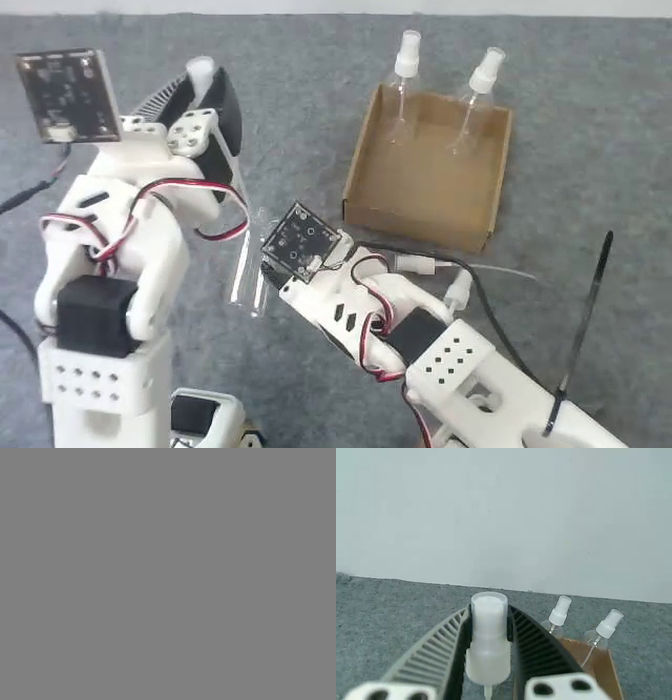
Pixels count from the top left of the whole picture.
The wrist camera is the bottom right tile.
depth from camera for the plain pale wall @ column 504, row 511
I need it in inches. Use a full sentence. The range from the camera to the plain pale wall @ column 504, row 511 is 18.5in.
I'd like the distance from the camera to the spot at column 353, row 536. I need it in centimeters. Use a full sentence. The range from the camera to the spot at column 353, row 536 is 47.5cm.
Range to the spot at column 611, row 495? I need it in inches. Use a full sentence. The spot at column 611, row 495 has a depth from the camera of 18.3in.
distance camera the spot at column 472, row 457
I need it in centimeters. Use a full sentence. The camera sees the spot at column 472, row 457 at a depth of 40.9cm.
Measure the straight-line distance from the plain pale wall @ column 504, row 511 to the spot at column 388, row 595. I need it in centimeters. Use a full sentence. As the crow flies, the plain pale wall @ column 504, row 511 to the spot at column 388, row 595 is 27.7cm.
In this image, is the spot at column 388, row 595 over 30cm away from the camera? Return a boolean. True
